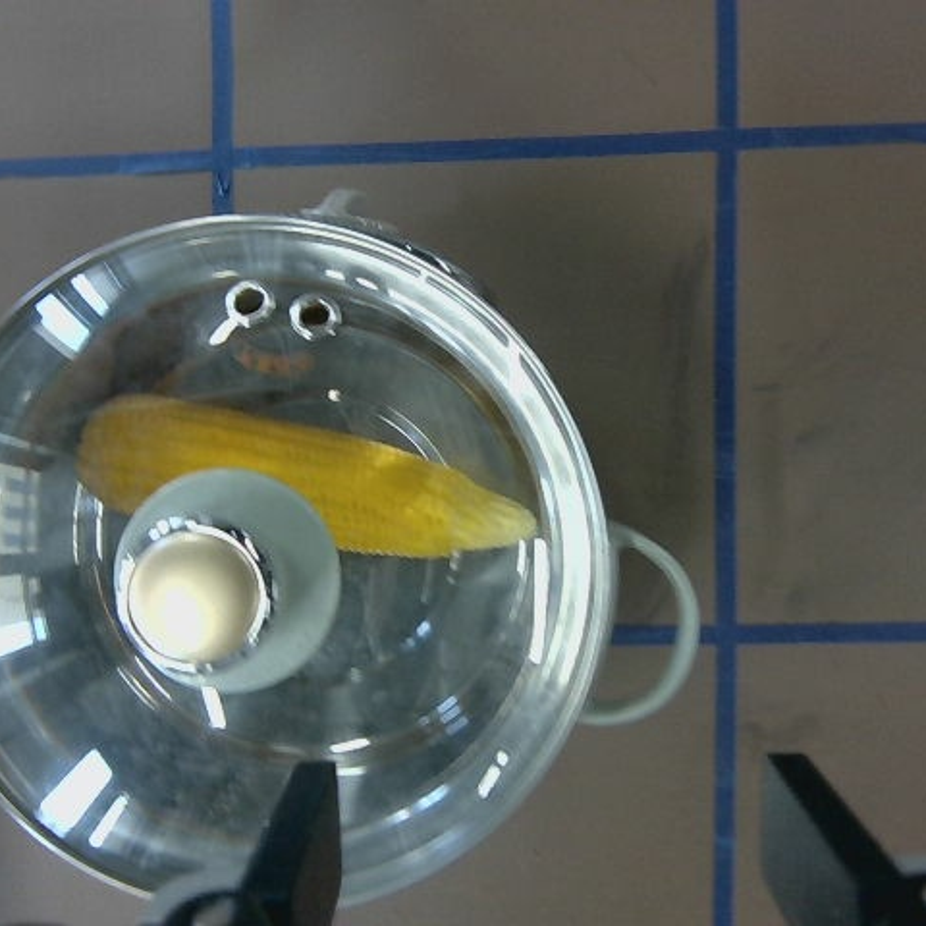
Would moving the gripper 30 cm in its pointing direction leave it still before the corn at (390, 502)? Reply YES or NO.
NO
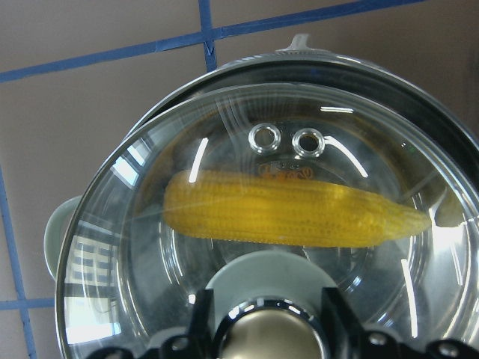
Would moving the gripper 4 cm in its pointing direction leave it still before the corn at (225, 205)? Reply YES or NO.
YES
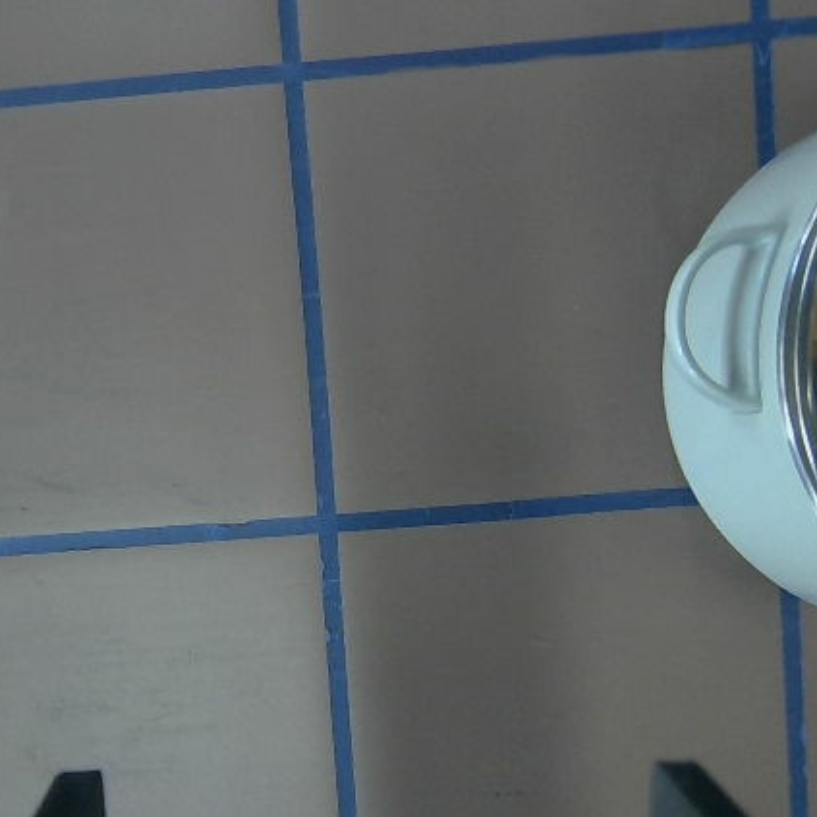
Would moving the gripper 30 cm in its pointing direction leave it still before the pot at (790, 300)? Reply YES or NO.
NO
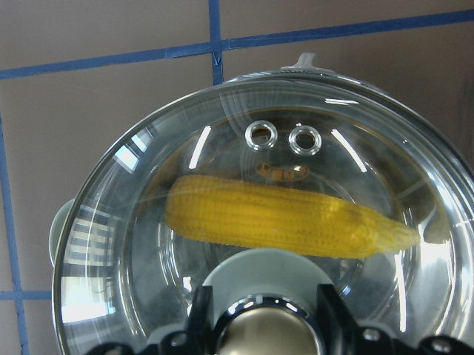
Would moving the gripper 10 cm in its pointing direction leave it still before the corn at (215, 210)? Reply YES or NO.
NO
